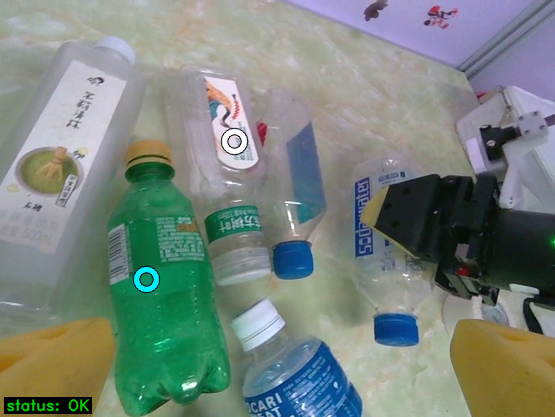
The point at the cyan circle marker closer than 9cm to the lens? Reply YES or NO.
NO
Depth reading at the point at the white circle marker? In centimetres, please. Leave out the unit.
24.4
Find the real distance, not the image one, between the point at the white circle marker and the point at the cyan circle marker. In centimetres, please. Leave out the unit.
11.3
